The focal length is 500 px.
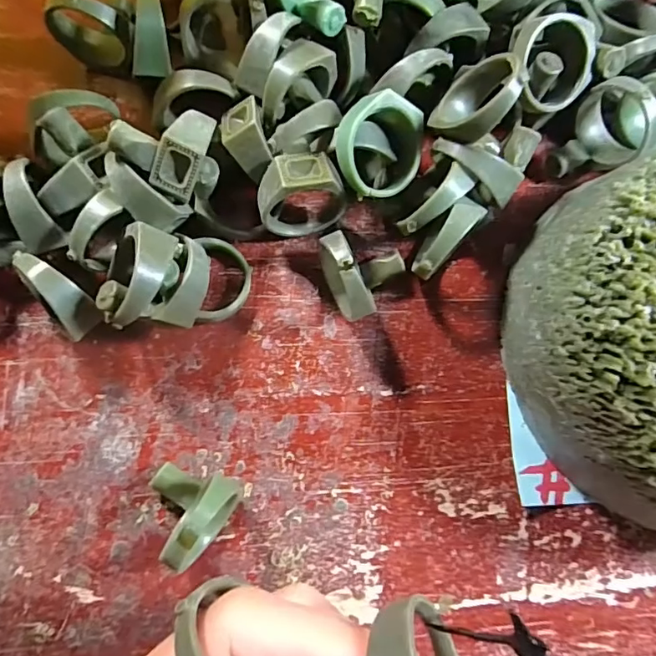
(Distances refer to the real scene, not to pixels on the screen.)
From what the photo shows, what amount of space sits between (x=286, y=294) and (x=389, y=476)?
0.213 feet

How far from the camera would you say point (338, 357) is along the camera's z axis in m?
0.157

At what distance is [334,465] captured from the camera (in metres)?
0.152

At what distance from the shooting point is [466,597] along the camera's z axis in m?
0.147

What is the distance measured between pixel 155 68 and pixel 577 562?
197mm

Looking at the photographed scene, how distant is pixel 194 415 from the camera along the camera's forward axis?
0.505ft

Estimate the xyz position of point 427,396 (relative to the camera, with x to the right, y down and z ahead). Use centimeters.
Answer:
(3.1, 2.1, 15.6)

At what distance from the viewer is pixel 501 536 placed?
5.91 inches

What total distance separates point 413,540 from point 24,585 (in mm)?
114

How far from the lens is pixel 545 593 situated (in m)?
0.148

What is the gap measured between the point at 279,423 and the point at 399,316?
0.051 m

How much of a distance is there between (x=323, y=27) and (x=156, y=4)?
0.051m

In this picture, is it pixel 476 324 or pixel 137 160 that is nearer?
pixel 137 160

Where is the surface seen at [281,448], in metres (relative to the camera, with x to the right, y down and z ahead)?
(-0.014, 0.037, 0.153)

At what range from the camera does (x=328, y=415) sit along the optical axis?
154 mm

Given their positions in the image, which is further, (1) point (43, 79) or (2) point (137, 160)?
(1) point (43, 79)

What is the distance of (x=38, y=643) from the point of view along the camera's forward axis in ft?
0.473

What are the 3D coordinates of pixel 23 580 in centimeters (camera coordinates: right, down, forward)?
(-8.9, 7.4, 14.6)

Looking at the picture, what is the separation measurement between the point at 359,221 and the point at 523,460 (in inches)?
3.56

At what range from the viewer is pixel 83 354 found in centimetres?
15.6
